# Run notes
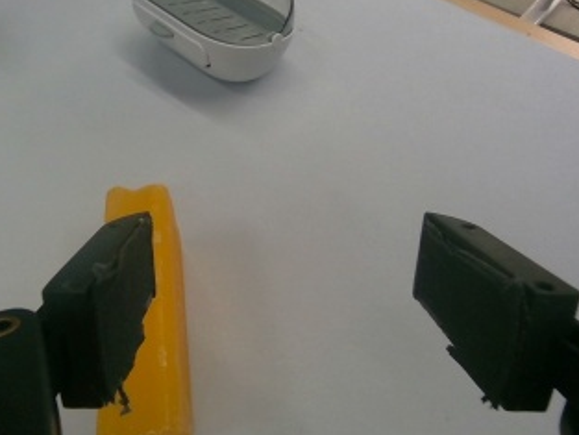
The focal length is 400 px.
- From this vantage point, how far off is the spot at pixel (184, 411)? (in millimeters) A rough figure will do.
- 152 mm.
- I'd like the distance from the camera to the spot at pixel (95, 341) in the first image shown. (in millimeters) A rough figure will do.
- 66 mm.
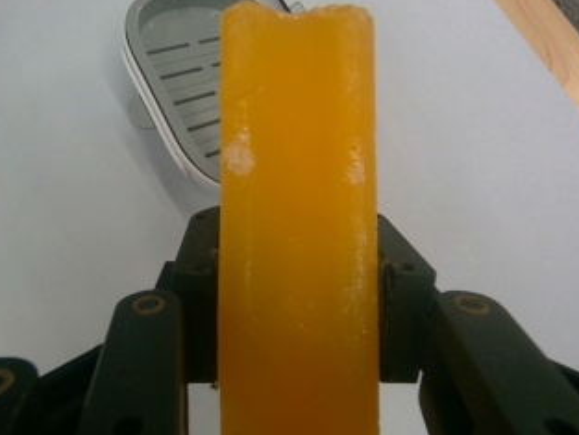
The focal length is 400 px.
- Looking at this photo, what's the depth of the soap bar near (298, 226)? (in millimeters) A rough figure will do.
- 75 mm.
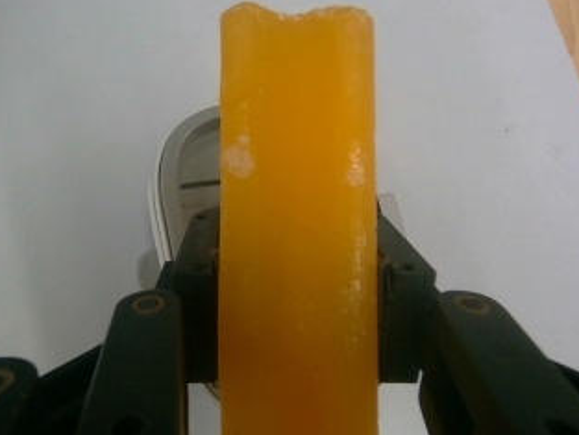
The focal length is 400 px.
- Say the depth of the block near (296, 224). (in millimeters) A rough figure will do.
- 75 mm.
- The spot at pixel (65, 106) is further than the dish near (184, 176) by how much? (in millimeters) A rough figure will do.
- 39 mm.
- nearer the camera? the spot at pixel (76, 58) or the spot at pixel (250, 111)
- The spot at pixel (250, 111).
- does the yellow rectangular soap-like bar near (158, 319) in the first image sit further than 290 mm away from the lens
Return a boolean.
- False
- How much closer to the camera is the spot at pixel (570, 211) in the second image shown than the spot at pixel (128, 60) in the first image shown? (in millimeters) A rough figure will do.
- 52 mm.
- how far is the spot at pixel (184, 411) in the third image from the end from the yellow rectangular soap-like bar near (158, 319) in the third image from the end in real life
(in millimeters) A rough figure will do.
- 37 mm.
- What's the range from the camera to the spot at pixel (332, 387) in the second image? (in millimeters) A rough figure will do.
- 74 mm.
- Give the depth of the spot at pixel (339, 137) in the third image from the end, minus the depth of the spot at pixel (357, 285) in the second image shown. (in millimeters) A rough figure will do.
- 220 mm.
